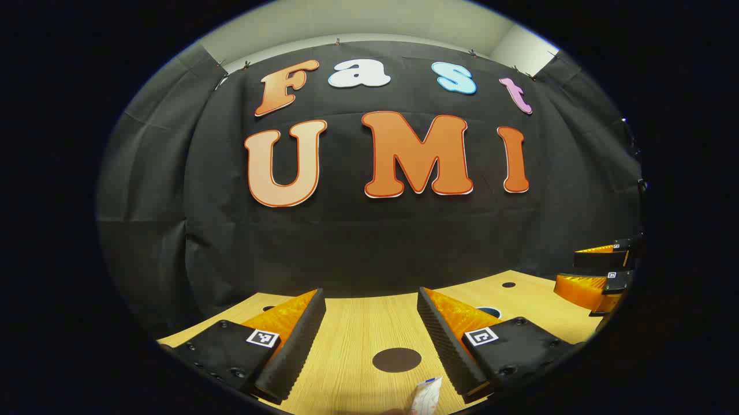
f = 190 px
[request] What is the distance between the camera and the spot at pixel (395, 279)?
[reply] Roughly 555 millimetres.
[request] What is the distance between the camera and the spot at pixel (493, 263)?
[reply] Roughly 563 millimetres.
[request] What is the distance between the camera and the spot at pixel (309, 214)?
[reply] Roughly 531 millimetres.
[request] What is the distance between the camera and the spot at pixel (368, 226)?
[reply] Roughly 542 millimetres.
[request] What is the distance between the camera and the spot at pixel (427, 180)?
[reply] Roughly 520 millimetres.
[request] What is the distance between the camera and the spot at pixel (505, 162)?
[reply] Roughly 535 millimetres.
